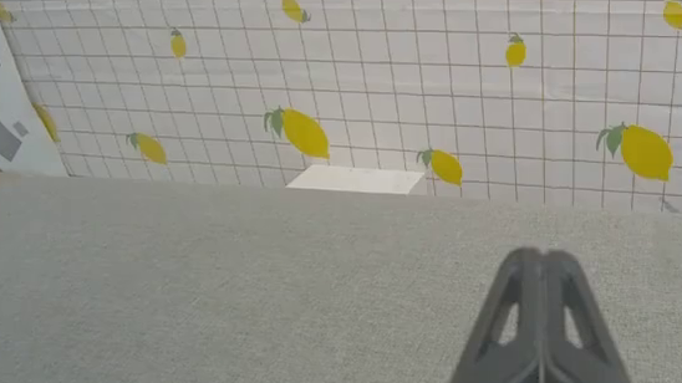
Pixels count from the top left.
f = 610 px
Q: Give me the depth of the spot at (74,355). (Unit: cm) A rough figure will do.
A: Measured from the camera, the spot at (74,355) is 39 centimetres away.
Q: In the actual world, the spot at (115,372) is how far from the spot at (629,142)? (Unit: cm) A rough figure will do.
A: Measured in 3D, the distance from the spot at (115,372) to the spot at (629,142) is 76 centimetres.
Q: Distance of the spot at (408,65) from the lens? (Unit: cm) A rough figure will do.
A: The spot at (408,65) lies at roughly 99 centimetres from the camera.
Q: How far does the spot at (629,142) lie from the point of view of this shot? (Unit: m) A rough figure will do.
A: Relative to the camera, the spot at (629,142) sits at a depth of 0.87 metres.
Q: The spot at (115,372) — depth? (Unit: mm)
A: The estimated depth of the spot at (115,372) from the camera is 366 millimetres.
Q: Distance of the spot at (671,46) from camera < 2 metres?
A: Yes
